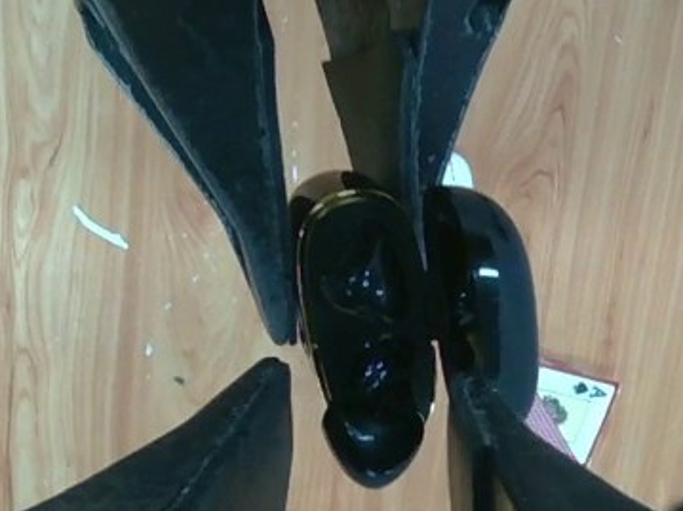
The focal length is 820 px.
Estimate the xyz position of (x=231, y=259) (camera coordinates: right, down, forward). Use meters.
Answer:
(-0.060, 0.002, 0.457)

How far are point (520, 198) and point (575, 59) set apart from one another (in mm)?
91

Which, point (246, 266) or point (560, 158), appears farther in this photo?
point (560, 158)

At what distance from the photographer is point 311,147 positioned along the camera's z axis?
0.46 meters

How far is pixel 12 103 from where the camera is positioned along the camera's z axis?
1.335 feet

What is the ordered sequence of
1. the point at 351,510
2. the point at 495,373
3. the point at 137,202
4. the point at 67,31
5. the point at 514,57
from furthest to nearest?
the point at 351,510, the point at 514,57, the point at 137,202, the point at 67,31, the point at 495,373

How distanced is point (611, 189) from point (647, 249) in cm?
5.5

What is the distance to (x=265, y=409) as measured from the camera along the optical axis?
0.13m

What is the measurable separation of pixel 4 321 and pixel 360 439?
1.093ft

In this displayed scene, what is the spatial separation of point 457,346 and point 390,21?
0.06 m

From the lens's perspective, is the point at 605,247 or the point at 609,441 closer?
the point at 605,247

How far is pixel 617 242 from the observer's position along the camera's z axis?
0.53 metres

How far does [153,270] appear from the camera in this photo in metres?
0.45

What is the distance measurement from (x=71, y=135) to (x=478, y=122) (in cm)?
22.6

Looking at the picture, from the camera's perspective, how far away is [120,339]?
0.45 m

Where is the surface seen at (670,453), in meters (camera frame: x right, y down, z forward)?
(0.249, 0.149, 0.594)

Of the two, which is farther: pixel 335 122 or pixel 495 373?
pixel 335 122

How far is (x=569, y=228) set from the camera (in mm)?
520

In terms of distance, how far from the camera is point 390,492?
1.721 feet

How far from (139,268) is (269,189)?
32.1 centimetres

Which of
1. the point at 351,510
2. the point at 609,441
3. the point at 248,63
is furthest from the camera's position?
the point at 609,441

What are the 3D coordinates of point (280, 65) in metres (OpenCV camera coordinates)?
(-0.031, -0.101, 0.441)

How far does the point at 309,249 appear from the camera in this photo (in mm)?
144
